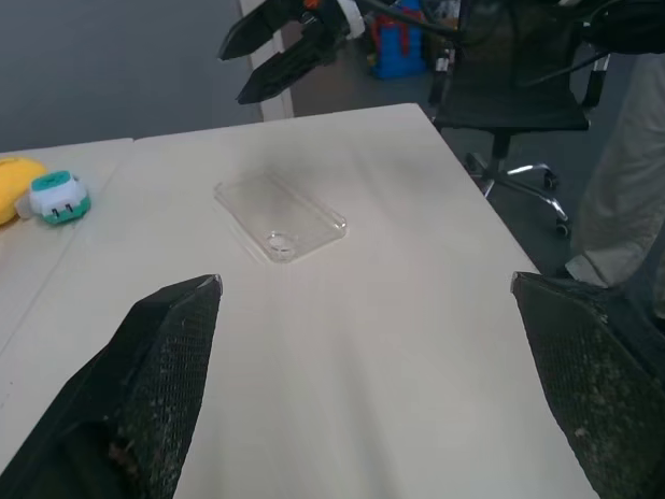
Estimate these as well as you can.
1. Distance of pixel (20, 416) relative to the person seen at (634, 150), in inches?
About 44.9in, straight-line.
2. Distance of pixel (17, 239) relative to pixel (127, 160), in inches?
About 6.5in, straight-line.
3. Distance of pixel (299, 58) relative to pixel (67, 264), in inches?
About 10.8in, straight-line.
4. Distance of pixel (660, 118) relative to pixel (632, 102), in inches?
About 2.5in, straight-line.
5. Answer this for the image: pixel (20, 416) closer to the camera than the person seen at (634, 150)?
yes
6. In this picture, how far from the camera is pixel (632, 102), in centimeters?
Pixel (632, 102) sits about 90.9cm away.
